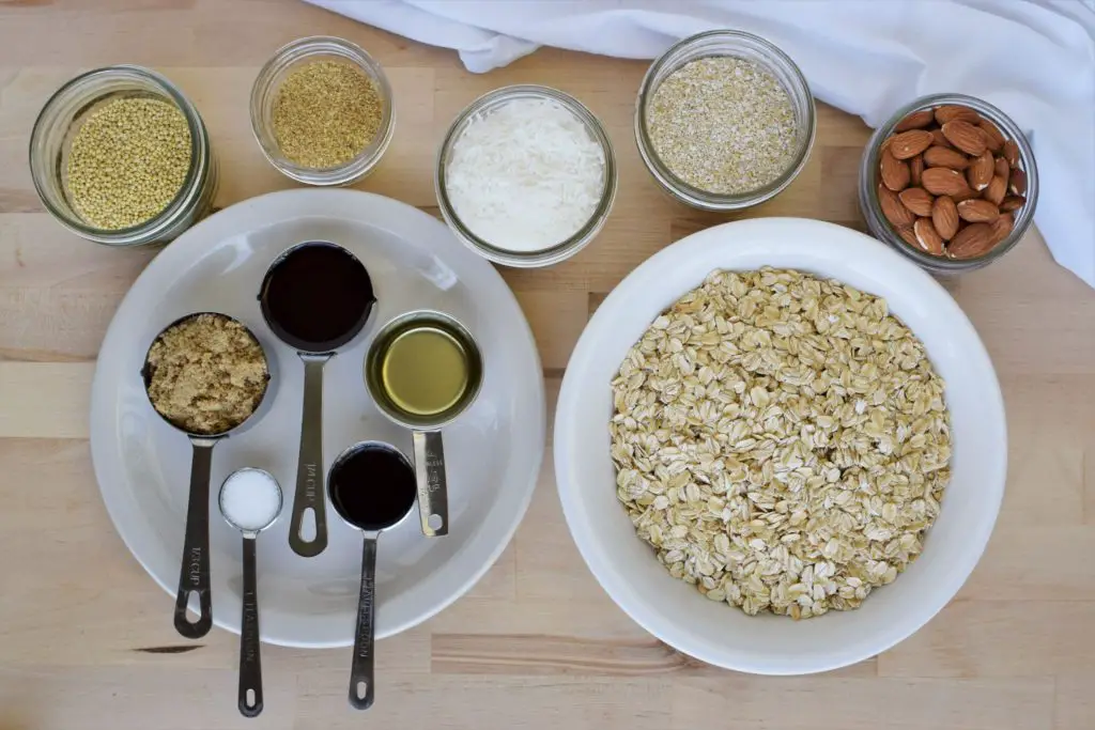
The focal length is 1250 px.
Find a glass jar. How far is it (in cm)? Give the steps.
Pixel: (66, 127)
Edge pixels: (45, 105), (205, 215)
Span in pixels = √((205 − 45)² + (215 − 105)²) = 194 px
Physical span ≈ 9.4 cm
Depth = focal length × physical span ÷ span in pixels = 1250 × 9.4 ÷ 194 = 60.6 cm
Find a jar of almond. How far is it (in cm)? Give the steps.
Pixel: (950, 182)
Edge pixels: (866, 149), (1033, 217)
Span in pixels = √((1033 − 866)² + (217 − 149)²) = 180 px
Physical span ≈ 8.3 cm
Depth = focal length × physical span ÷ span in pixels = 1250 × 8.3 ÷ 180 = 57.6 cm
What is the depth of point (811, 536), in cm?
57.4
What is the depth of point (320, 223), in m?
0.61
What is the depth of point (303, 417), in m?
0.60
